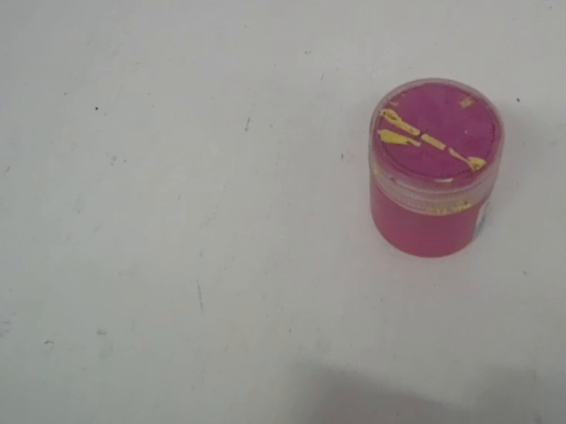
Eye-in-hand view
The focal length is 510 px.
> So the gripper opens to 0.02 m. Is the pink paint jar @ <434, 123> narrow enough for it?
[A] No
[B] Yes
A
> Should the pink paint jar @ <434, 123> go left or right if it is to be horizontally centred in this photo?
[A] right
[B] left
B
